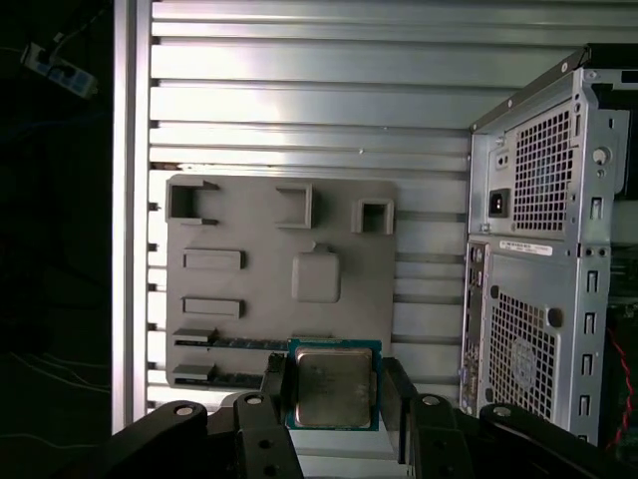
camera range to the cpu at pixel x=333, y=388: 15.4 cm.
nearer the camera, the computer case at pixel x=538, y=298 or the grey fixture plate at pixel x=249, y=298: The computer case.
pixel x=161, y=30 vs pixel x=597, y=264 nearer camera: Pixel x=597, y=264.
pixel x=73, y=252 depth estimate: 124.6 cm.
camera range to the ribbed aluminium table at pixel x=299, y=99: 37.4 cm.
depth reading for pixel x=29, y=215: 123.9 cm.
pixel x=446, y=182/pixel x=597, y=50 farther from lens: Pixel x=446, y=182.
pixel x=374, y=139 camera range: 37.3 cm.
